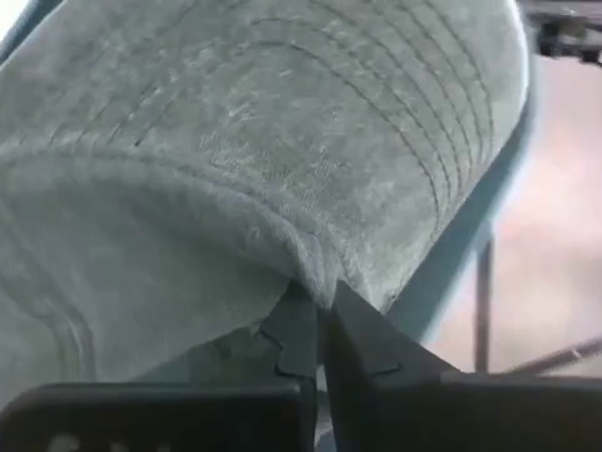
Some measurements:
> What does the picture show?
A close-up of a grey-green cap with a stitched brim, with dark gripper fingers touching it.
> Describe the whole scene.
A grey-green fabric cap with curved rows of stitching on its brim fills most of the view, with dark gripper fingers up against it at the bottom. Behind it is a blue-green edge, and to the right is a blurry pale pinkish surface with thin dark bars. The picture is somewhat blurred.
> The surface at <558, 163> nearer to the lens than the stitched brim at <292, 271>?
No.
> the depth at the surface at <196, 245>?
10.6 cm.
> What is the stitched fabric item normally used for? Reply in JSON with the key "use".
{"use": "worn on the head, with a brim to shade the face from the sun"}
